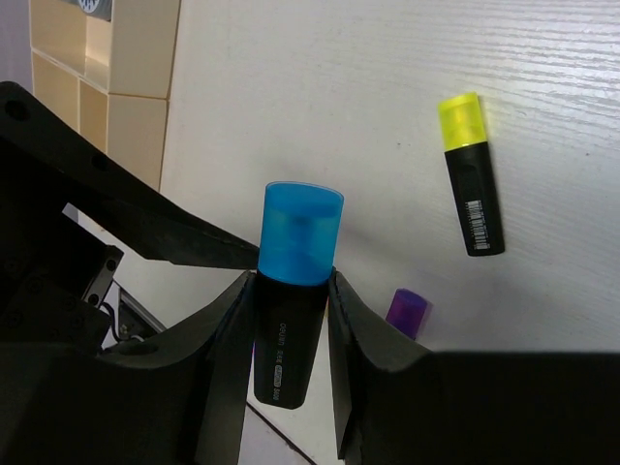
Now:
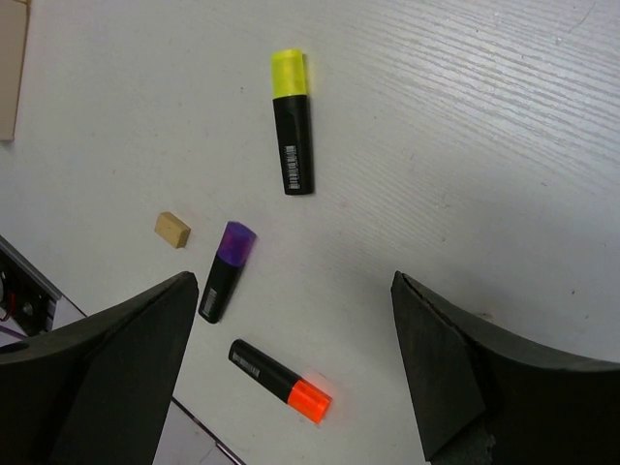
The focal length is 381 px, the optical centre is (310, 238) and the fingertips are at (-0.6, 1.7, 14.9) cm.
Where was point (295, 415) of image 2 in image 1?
out of view
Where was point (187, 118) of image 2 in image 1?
[334, 183]
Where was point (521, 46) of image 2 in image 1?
out of view
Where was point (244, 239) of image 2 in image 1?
[416, 309]
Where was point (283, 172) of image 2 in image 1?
[464, 231]
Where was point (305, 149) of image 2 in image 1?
[492, 202]
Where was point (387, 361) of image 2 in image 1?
out of view
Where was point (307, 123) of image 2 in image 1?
[491, 173]
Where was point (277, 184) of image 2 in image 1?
[453, 244]
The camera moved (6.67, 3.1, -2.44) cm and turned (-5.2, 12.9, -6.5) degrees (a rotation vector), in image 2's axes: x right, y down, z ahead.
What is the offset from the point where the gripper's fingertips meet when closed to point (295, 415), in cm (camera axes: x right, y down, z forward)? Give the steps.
Match in image 1: out of view, so can't triangulate
Depth ≈ 35.1 cm
Right of the camera = (x − centre x) × depth / focal length = (295 − 310) × 35.1 / 381 = -1.4 cm
Down from the camera = (y − centre y) × depth / focal length = (415 − 238) × 35.1 / 381 = 16.3 cm
Offset = (right, down, depth) − fingertips = (-1.4, 16.3, 35.1) − (-0.6, 1.7, 14.9) = (-0.8, 14.6, 20.2) cm
Is that point where the fingertips would close? no
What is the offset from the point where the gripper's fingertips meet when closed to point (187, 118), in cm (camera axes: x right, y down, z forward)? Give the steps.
Match in image 1: (334, 183)
Lens distortion: small
With the camera's turn undone = (334, 183) rotated by (5.2, -12.9, 6.5) degrees = (256, 145)
Shift in x = 256 − 187 = 69 px
Pixels from centre = 256 − 310 = -54 px
Depth = (focal length × move right − pixels from centre × move ahead) / shift = (381 × 6.67 − (-54) × (-2.44)) / 69 = (2541.27 − 131.76) / 69 = 2409.51 / 69 = 34.9 cm
Right of the camera = (x − centre x) × depth / focal length = (187 − 310) × 34.9 / 381 = -11.3 cm
Down from the camera = (y − centre y) × depth / focal length = (118 − 238) × 34.9 / 381 = -11.0 cm
Offset = (right, down, depth) − fingertips = (-11.3, -11.0, 34.9) − (-0.6, 1.7, 14.9) = (-10.7, -12.7, 20.0) cm
Is that point where the fingertips would close? no
